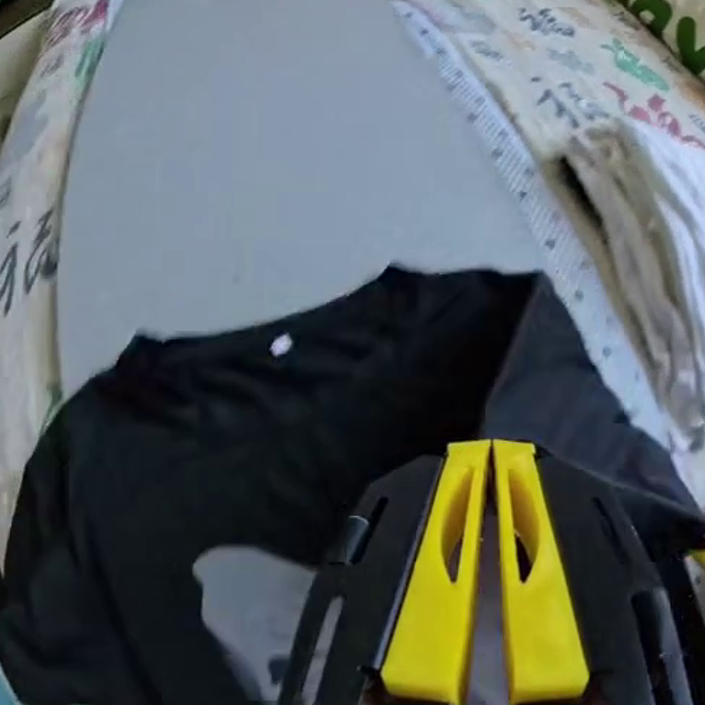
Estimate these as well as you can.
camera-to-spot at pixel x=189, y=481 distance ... 264 millimetres.
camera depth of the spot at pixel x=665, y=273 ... 299 millimetres.
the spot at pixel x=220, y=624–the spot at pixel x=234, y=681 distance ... 40 millimetres.
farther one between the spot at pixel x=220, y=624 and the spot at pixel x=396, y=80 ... The spot at pixel x=396, y=80.
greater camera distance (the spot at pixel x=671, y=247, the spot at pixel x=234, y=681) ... The spot at pixel x=671, y=247.
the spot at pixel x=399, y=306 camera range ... 305 millimetres.
